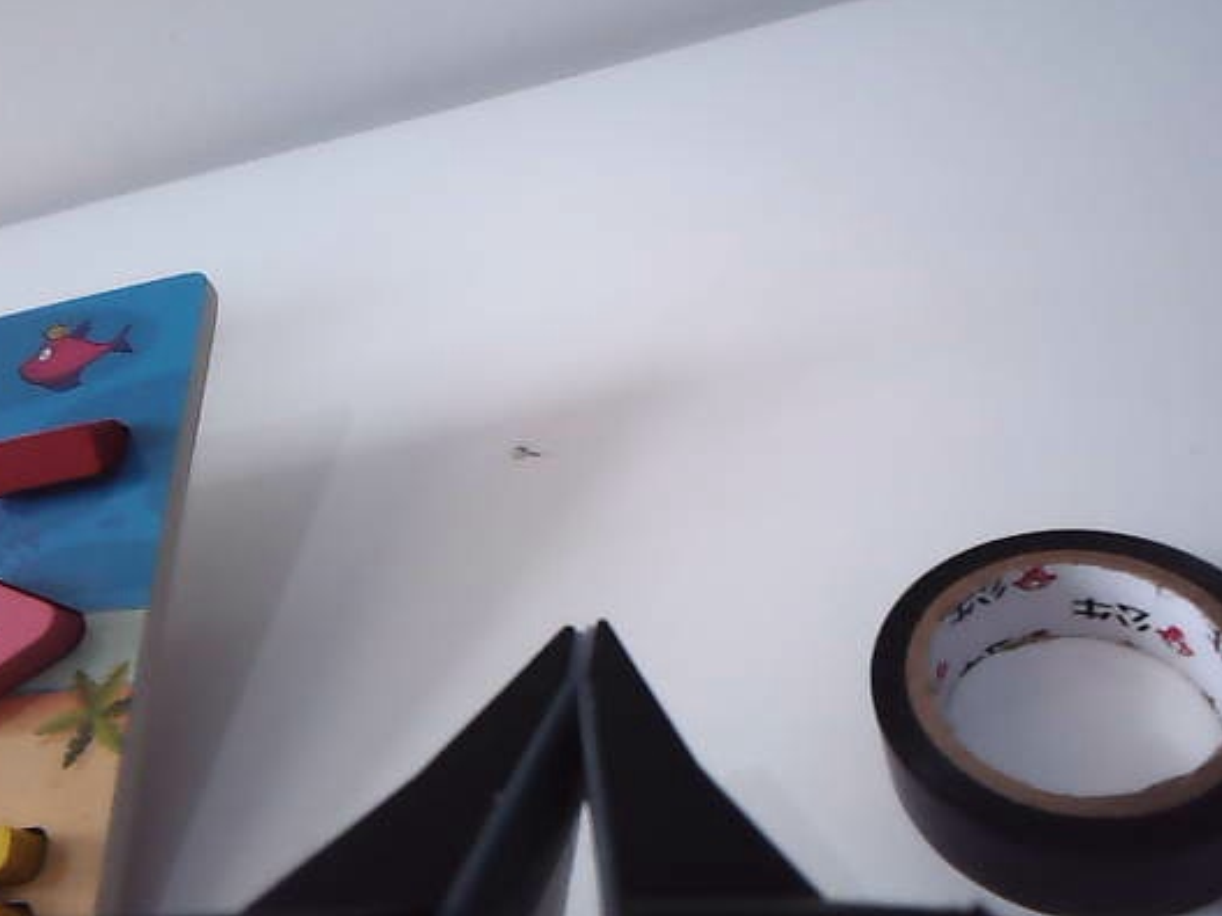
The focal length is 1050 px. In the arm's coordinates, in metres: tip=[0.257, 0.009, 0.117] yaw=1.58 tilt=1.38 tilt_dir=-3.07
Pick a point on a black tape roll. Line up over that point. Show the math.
Black tape roll: at (1095, 717)
Spot straight below the gripper: (679, 904)
Error right in the picture ≈ 0.071 m
Error up in the picture ≈ 0.020 m
Picture right, in the arm's axes = (cos(yaw), sin(yaw)) = (cos(1.58), sin(1.58)) = (-0.009, 1.000)
Picture up, in the arm's axes = (-sin(yaw), cos(yaw)) = (-1.000, -0.009)
Move = error right * picture right + error up * picture up = 0.071 * (-0.009, 1.000) + 0.020 * (-1.000, -0.009) = (-0.021, 0.071) m
Target = tip + move = (0.257, 0.009) + (-0.021, 0.071) = (0.236, 0.080) m
Distance to move = sqrt((-0.021)^2 + 0.071^2) = 0.074 m
Lined up already (within 0.02 m)? 0.074 >= 0.02, so no
